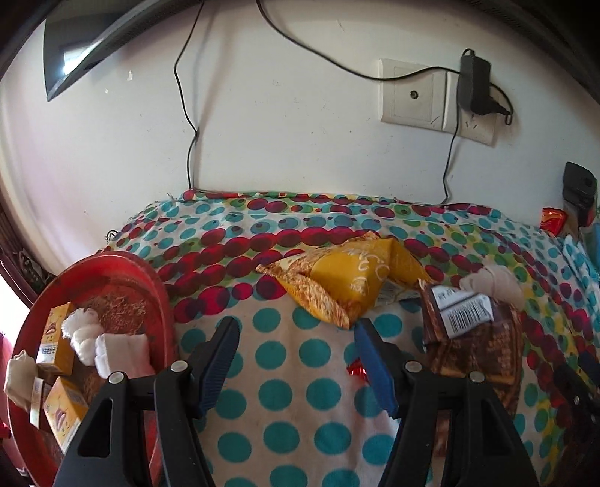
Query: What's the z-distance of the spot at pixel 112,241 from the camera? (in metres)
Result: 0.298 metres.
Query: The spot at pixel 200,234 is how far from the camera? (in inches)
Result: 11.3 inches.
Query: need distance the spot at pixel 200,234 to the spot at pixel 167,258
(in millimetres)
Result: 56 millimetres.
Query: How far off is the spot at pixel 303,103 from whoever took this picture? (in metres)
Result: 0.239 metres.
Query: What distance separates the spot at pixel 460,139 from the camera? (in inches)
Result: 8.6 inches.
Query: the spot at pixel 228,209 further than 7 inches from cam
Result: Yes.
